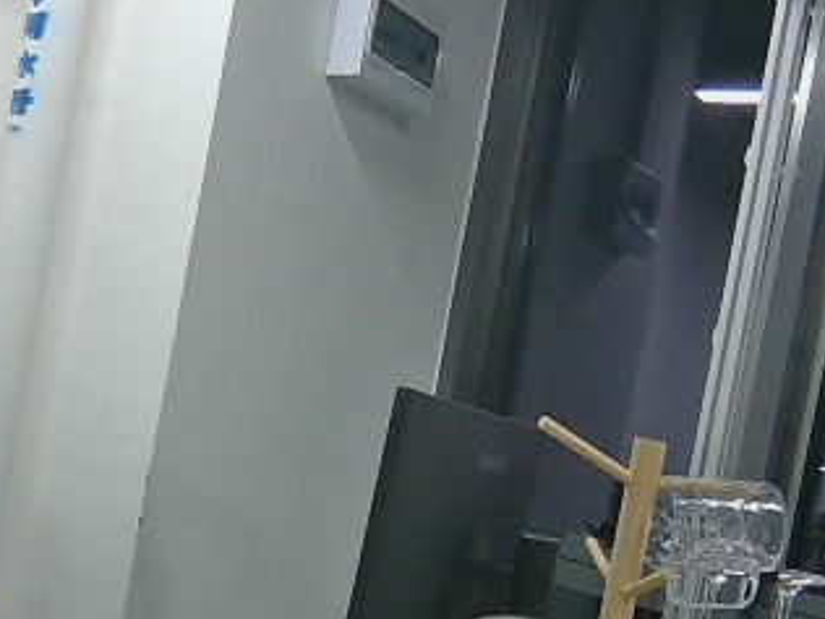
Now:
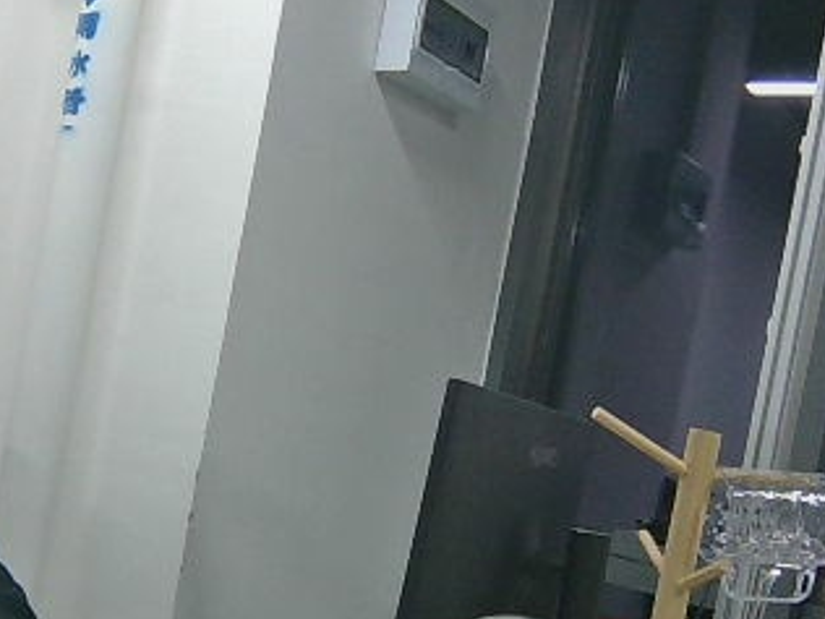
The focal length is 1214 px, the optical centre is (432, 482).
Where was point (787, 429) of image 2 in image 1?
[734, 432]
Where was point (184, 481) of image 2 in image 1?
[134, 486]
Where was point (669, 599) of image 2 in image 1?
[615, 606]
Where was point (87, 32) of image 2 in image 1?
[34, 32]
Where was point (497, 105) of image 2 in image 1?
[448, 110]
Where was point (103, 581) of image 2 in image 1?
[51, 586]
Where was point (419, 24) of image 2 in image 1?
[370, 29]
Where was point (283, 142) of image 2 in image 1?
[234, 145]
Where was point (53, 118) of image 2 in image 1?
[0, 119]
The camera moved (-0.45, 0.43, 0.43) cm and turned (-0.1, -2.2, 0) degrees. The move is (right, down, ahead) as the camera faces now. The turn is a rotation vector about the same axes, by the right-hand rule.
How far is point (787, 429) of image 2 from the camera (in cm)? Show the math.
Match in image 1: (734, 432)
Lens distortion: small
Corrected for the turn = (734, 432) rotated by (0.1, 2.2, 0) degrees = (784, 429)
Parallax in x = 784 - 787 = -3 px, too small to triangulate
Depth by eye ≈ 140.8 cm
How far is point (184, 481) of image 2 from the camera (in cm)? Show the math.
Match in image 1: (134, 486)
Lens distortion: small
Corrected for the turn = (134, 486) rotated by (0.1, 2.2, 0) degrees = (183, 484)
Parallax in y = 484 - 481 = 3 px, too small to triangulate
Depth by eye ≈ 237.6 cm
